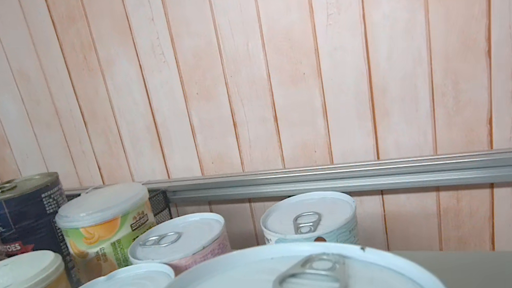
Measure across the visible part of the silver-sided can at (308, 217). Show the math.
Actual size: about 7.5 cm
Endpoints: (261, 217), (356, 217)
Apparent size = 356 - 261 = 95 px
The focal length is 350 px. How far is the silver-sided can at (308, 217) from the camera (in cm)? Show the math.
Distance from the camera = focal length * actual size / apparent size = 350 * 7.5 / 95 = 27.6 cm
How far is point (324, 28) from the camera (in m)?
0.45
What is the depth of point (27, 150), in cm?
64.4
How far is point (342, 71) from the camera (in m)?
0.46
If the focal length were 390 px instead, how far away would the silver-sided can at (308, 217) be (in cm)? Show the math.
Distance from the camera = focal length * actual size / apparent size = 390 * 7.5 / 95 = 30.8 cm
